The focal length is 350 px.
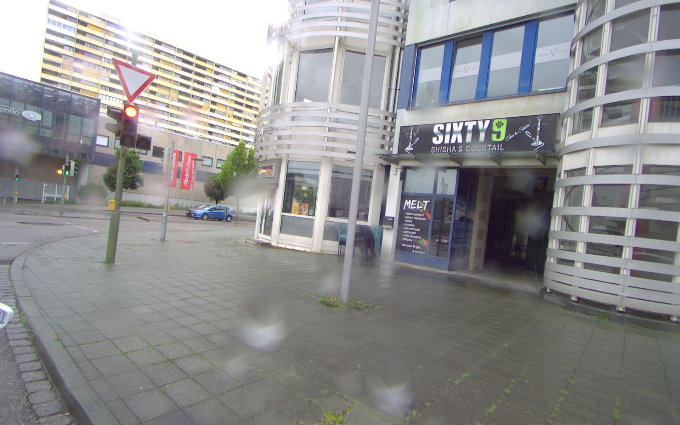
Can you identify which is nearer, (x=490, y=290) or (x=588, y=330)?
(x=588, y=330)

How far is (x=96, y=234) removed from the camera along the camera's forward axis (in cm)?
1208

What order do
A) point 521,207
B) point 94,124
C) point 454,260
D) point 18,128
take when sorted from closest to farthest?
point 454,260 → point 521,207 → point 18,128 → point 94,124

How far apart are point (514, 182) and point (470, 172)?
5.96 m

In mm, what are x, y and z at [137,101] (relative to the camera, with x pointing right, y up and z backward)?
(-4155, 2379, -7136)

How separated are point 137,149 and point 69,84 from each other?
1.52 meters

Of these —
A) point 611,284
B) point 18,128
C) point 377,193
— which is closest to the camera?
point 611,284

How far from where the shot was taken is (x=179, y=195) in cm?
5446

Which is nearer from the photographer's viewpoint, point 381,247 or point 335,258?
point 335,258

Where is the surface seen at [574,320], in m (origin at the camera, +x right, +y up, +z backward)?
(4.28, -1.73, -6.40)

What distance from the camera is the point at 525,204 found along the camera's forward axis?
16.6 meters

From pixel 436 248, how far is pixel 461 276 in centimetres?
122

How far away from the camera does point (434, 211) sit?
11.0 m

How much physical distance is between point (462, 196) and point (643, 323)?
5636 millimetres

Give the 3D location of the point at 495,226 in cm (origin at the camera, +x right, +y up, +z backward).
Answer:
(1092, -31, -2475)

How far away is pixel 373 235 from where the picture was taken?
12.2 meters

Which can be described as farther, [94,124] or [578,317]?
[94,124]

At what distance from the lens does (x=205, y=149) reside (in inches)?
2224

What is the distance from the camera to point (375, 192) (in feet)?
41.1

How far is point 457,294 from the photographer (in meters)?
7.28

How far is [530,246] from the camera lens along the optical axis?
563 inches

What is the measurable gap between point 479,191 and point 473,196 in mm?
236

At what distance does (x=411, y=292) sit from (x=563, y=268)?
309cm
